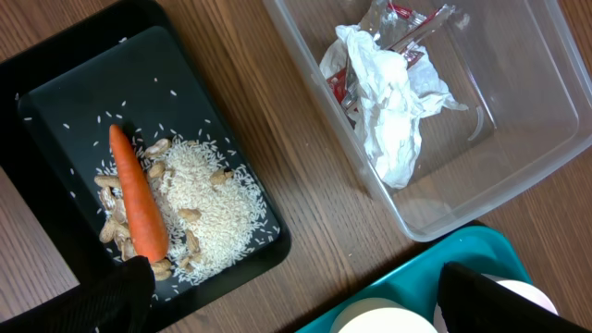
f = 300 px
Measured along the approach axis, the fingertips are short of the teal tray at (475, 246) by 19 centimetres.
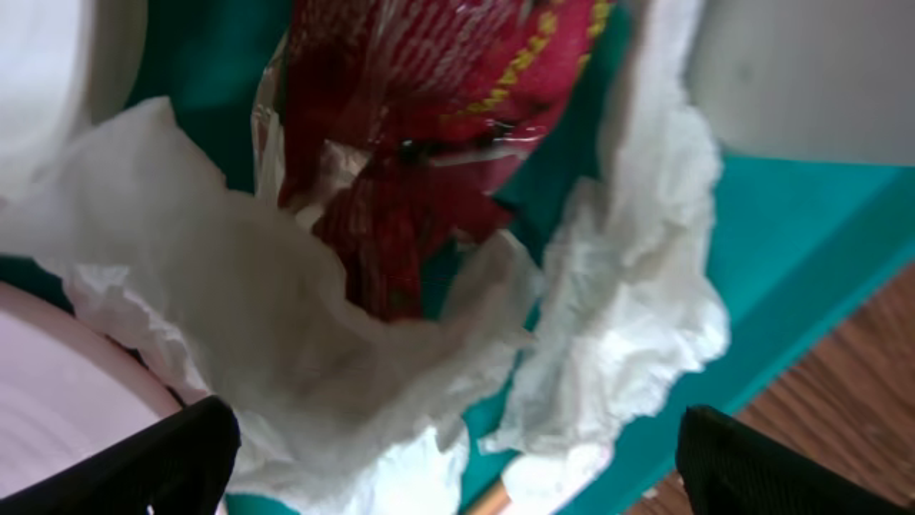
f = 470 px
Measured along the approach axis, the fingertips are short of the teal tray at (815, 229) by 7 centimetres.
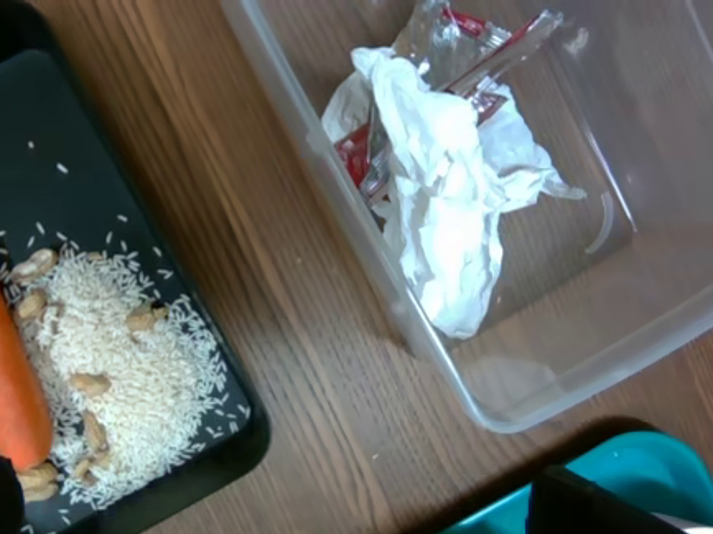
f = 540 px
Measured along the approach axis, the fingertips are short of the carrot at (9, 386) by 16 centimetres.
